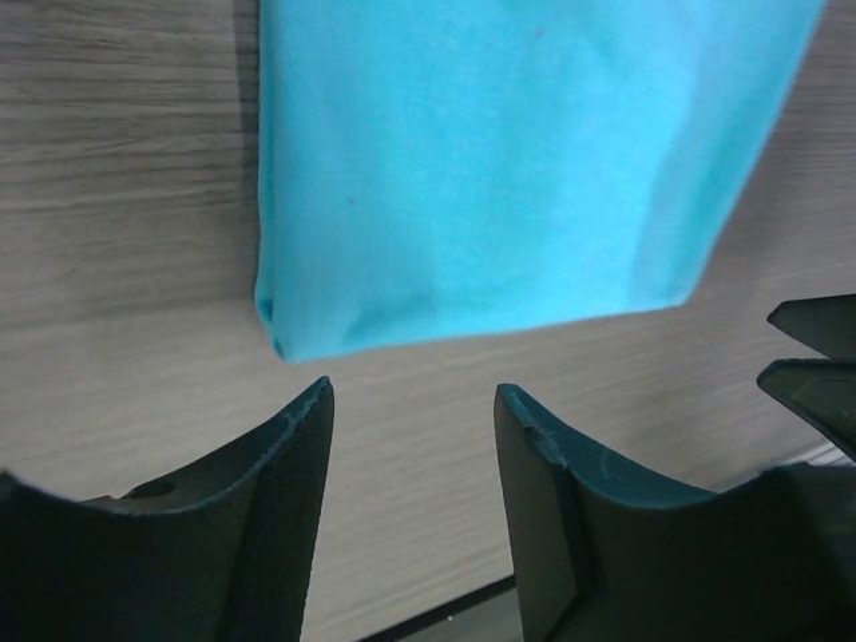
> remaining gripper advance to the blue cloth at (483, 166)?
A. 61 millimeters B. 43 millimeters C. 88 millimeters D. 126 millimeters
A.
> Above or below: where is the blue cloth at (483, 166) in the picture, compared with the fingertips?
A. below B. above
B.
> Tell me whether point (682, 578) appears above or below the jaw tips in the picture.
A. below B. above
A.
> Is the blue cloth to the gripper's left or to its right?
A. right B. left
A.
